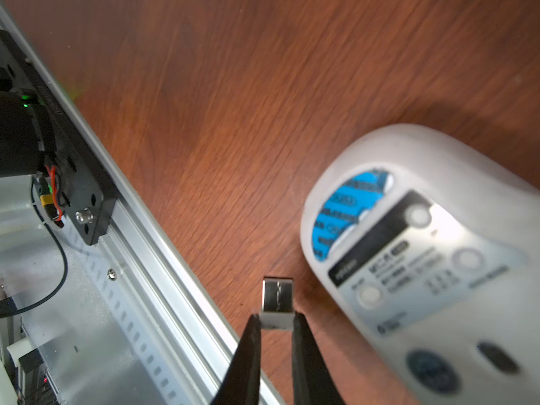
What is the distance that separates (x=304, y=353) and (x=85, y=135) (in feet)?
0.69

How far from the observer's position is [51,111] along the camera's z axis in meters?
0.18

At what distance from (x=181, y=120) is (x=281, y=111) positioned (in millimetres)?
62

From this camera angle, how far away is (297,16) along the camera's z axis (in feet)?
0.27

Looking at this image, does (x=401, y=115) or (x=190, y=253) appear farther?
(x=190, y=253)

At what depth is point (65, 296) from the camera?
0.957ft

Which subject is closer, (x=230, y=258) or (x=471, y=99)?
(x=471, y=99)

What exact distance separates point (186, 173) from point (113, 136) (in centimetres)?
7.5

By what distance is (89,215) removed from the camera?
0.611 feet

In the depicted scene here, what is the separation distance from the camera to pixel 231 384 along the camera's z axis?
0.207ft

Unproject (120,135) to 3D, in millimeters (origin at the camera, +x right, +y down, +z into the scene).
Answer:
(-102, -43, 160)

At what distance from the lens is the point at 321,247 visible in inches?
2.79

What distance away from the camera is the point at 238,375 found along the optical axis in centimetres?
6.6

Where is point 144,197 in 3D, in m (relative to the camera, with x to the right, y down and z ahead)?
(-0.086, -0.004, 0.162)

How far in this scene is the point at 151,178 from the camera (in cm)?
15.2

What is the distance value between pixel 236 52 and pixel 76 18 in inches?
5.56

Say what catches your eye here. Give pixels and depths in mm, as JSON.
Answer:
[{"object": "upturned white oval mouse", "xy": [457, 280], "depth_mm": 49}]
